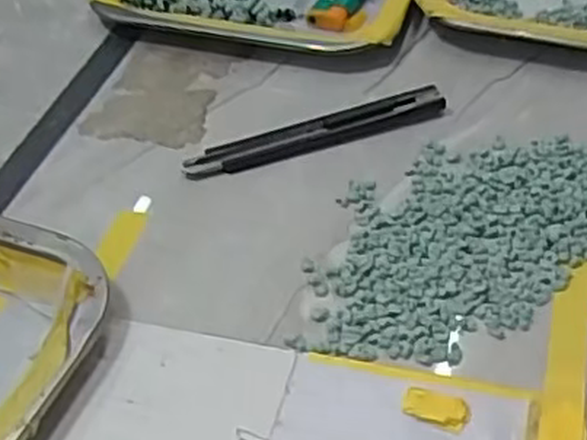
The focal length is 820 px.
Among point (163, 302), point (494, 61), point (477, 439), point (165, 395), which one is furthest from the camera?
point (494, 61)

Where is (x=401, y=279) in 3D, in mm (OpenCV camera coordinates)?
(46, 25, 346)

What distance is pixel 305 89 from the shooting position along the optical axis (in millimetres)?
470

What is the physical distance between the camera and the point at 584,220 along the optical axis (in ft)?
1.18

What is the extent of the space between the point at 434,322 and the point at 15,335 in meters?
0.17

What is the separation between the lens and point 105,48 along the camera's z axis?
509 millimetres

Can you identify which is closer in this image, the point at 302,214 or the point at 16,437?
the point at 16,437

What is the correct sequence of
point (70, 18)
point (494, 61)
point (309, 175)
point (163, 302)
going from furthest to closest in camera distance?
point (70, 18) → point (494, 61) → point (309, 175) → point (163, 302)

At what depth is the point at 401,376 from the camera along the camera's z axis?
0.31 meters

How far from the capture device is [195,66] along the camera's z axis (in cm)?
48.1

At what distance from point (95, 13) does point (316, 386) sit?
0.31m

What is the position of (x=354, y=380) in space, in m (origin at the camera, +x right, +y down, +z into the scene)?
(0.023, 0.062, 0.312)

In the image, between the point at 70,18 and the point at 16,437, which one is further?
the point at 70,18

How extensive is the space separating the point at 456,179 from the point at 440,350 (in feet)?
0.33

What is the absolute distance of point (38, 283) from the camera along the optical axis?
0.35 metres

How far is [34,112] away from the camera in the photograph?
465mm

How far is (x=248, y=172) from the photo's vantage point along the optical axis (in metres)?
0.41

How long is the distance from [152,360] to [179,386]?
0.02m

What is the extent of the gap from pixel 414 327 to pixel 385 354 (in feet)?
0.06

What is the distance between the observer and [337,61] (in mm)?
464

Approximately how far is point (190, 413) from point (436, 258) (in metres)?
0.12

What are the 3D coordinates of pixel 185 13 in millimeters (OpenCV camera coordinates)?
(-65, -126, 510)
